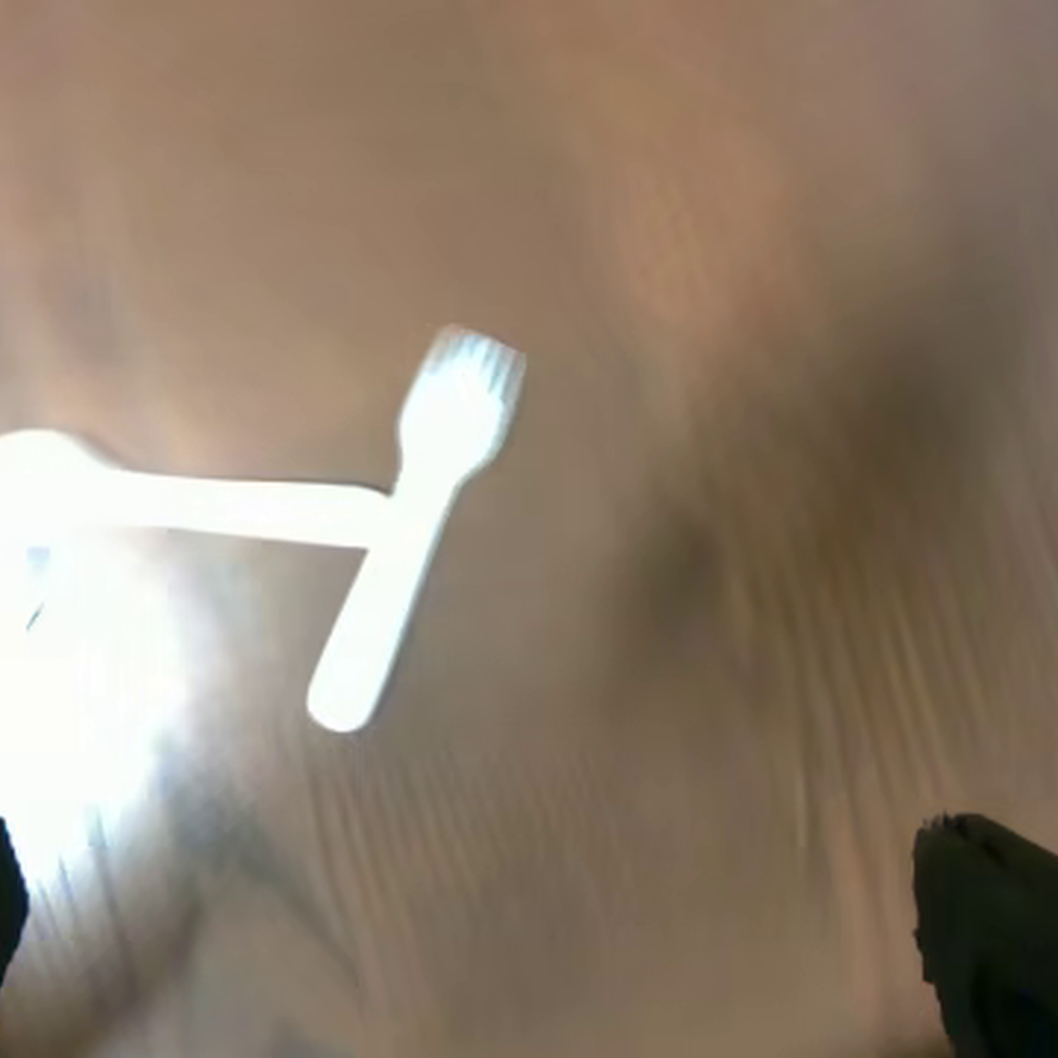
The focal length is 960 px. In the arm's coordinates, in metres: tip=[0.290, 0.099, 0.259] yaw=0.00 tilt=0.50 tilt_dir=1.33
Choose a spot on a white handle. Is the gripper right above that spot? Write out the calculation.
White handle: pixel (374, 618)
Spot straight below the gripper: (360, 641)
Offset right in the image ~ 0.005 m
Offset up in the image ~ 0.008 m
Image right, in the arm's axes = (cos(yaw), sin(yaw)) = (cos(0.00), sin(0.00)) = (1.000, 0.000)
Image up, in the arm's axes = (-sin(yaw), cos(yaw)) = (0.000, 1.000)
Move = offset right * image right + offset up * image up = 0.005 * (1.000, 0.000) + 0.008 * (0.000, 1.000) = (0.005, 0.008) m
Goal = tip + move = (0.290, 0.099) + (0.005, 0.008) = (0.295, 0.107) m
Distance to move = sqrt(0.005**2 + 0.008**2) = 0.009 m
Lined up (within 0.02 m)? 0.009 < 0.02, so yes
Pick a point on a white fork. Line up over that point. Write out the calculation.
White fork: pixel (459, 407)
Spot straight below the gripper: (360, 641)
Offset right in the image ~ 0.036 m
Offset up in the image ~ 0.090 m
Image right, in the arm's axes = (cos(yaw), sin(yaw)) = (cos(0.00), sin(0.00)) = (1.000, 0.000)
Image up, in the arm's axes = (-sin(yaw), cos(yaw)) = (0.000, 1.000)
Move = offset right * image right + offset up * image up = 0.036 * (1.000, 0.000) + 0.090 * (0.000, 1.000) = (0.036, 0.090) m
Goal = tip + move = (0.290, 0.099) + (0.036, 0.090) = (0.326, 0.189) m
Distance to move = sqrt(0.036**2 + 0.090**2) = 0.097 m
Lined up already (within 0.02 m)? 0.097 >= 0.02, so no
